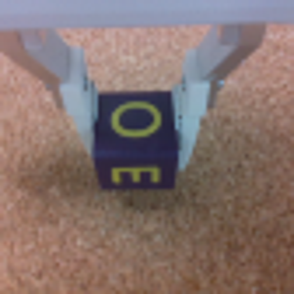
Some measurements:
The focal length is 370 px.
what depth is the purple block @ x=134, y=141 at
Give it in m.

Around 0.16 metres

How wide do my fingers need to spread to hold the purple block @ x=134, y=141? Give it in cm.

Around 4 centimetres

